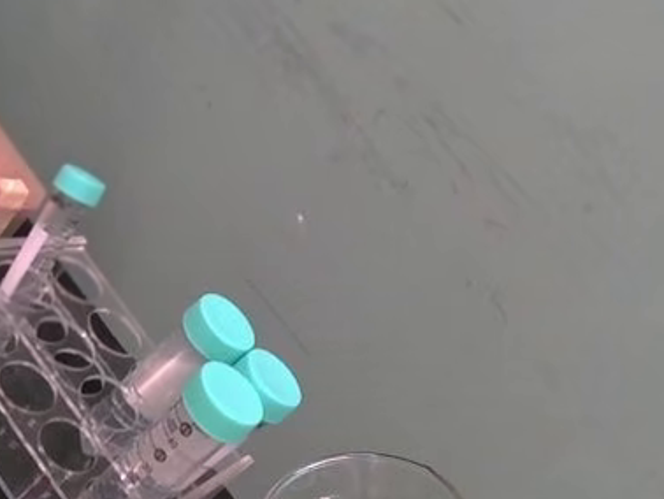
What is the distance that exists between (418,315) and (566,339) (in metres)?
0.136

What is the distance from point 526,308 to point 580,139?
0.153 metres

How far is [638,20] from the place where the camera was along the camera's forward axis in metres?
0.585

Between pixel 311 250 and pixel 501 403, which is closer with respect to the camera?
pixel 501 403

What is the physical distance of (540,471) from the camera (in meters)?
0.630

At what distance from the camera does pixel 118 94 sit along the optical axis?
0.790 m

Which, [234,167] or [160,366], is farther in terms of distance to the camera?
[234,167]

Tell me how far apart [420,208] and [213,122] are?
0.802 feet

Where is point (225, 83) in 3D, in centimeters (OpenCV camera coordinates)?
(-11.1, -17.2, 73.5)

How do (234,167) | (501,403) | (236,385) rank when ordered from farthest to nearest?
1. (234,167)
2. (501,403)
3. (236,385)

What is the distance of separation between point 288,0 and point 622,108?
331mm

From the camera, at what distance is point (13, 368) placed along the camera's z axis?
0.317m

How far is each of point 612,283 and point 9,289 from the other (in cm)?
48.4

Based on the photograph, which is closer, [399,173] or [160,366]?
[160,366]

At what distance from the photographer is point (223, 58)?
73.5 cm

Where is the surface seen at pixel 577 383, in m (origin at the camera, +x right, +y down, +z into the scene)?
(0.218, 0.120, 0.614)

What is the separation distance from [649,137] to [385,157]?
22.8cm

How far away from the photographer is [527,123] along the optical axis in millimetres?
622

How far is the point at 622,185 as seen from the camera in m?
0.594

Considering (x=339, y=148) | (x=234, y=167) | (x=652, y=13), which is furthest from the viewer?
(x=234, y=167)

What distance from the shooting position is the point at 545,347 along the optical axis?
0.624 meters

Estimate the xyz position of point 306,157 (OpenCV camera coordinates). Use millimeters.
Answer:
(-26, -91, 704)

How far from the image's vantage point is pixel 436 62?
2.132 feet
